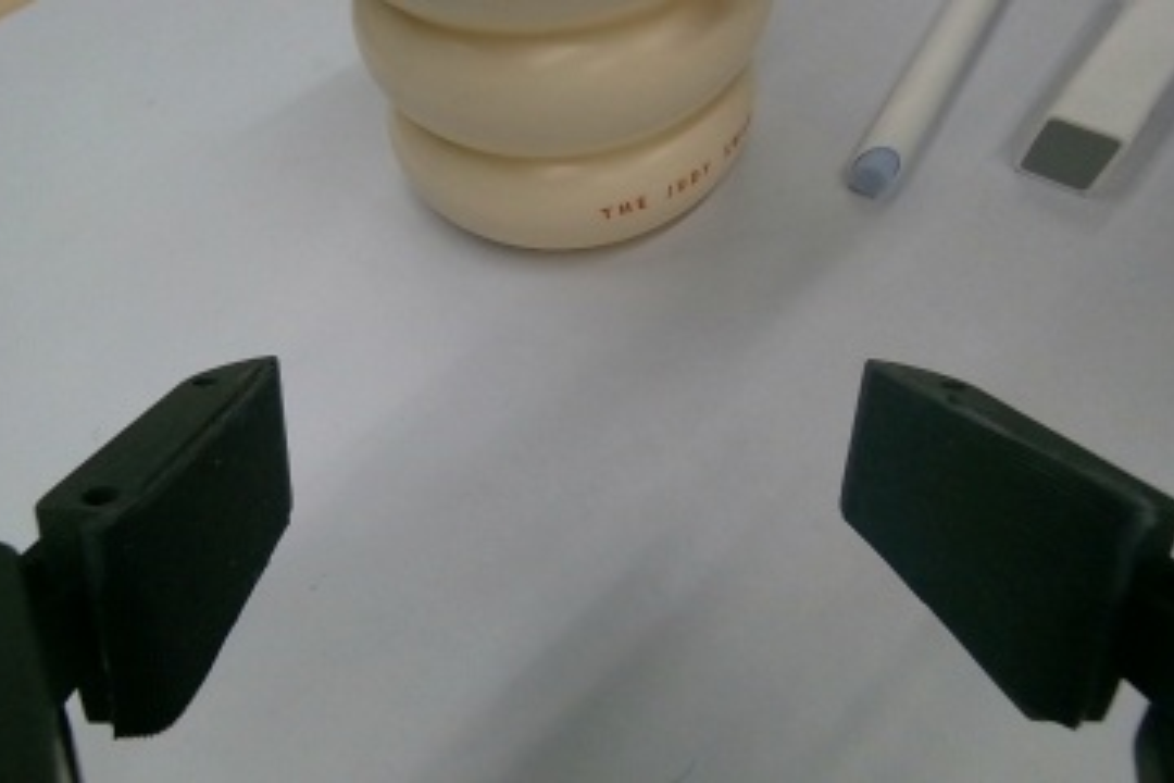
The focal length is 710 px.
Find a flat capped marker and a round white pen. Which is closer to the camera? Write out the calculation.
Flat capped marker: at (1120, 99), depth ≈ 17.5 cm
Round white pen: at (918, 99), depth ≈ 19.7 cm
Compare the depths: 17.5 < 19.7
Closer: flat capped marker
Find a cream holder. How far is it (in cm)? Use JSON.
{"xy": [572, 122], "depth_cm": 15.3}
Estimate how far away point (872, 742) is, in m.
0.130
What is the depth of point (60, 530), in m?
0.065
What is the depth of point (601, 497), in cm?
16.1
